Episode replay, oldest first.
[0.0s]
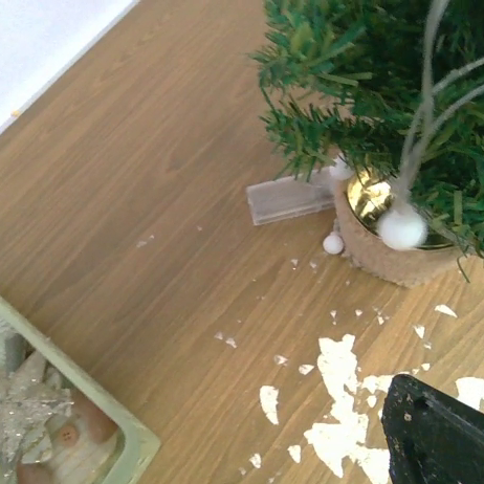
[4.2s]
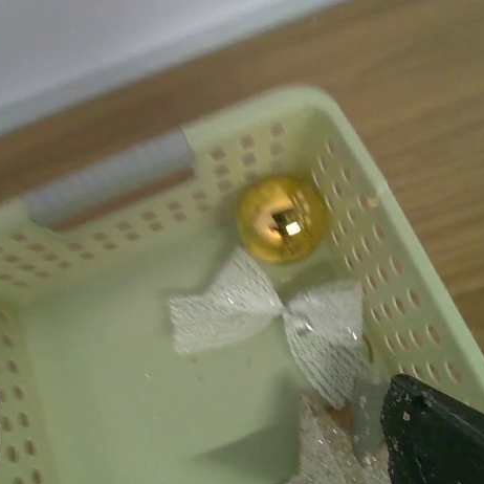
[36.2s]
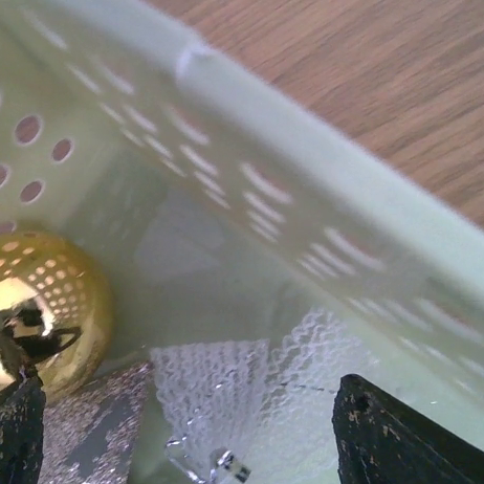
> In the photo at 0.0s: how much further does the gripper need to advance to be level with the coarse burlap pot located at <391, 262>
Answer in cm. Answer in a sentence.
It's 17.3 cm.
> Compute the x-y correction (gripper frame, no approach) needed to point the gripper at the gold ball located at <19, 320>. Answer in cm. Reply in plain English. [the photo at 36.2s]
4.2 cm left and 1.4 cm up to line up with the gold ball located at <19, 320>.
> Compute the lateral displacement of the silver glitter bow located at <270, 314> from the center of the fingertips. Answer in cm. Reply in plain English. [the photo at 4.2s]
Roughly 4.6 cm right for the silver glitter bow located at <270, 314>.
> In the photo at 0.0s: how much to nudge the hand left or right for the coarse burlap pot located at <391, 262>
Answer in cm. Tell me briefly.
Looks like 13.7 cm right.
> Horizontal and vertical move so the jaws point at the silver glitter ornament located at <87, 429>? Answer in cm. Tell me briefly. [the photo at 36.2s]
2.9 cm left and 2.6 cm down, roughly.
